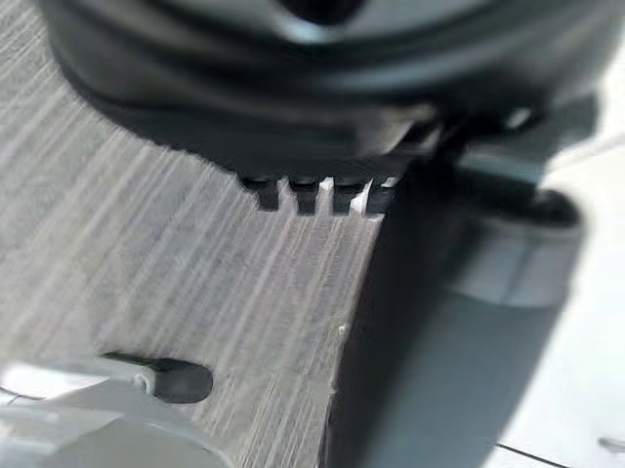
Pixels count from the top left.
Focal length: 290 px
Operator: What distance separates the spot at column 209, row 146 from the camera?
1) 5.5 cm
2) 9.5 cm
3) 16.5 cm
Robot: 1
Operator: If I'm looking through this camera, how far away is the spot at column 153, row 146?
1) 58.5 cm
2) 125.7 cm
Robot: 1
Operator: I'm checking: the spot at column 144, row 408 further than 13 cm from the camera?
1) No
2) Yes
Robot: 2
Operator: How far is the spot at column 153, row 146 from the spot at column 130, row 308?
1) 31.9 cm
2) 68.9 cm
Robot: 1
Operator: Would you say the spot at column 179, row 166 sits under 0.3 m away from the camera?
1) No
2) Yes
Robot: 1
